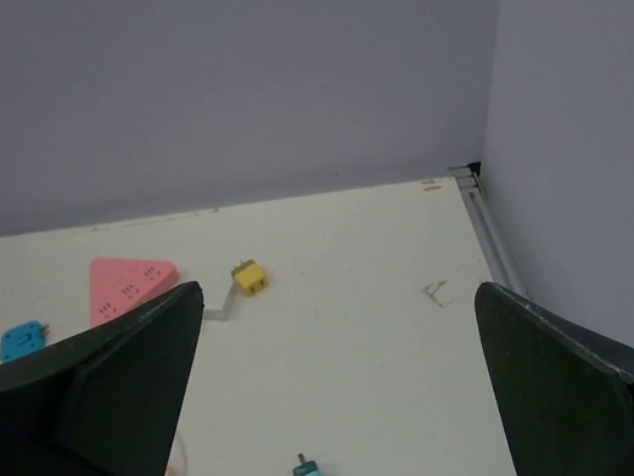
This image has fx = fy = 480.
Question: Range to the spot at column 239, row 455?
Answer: 57.3 centimetres.

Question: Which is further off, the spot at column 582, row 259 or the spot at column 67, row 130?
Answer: The spot at column 67, row 130.

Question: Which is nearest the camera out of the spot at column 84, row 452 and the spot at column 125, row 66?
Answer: The spot at column 84, row 452.

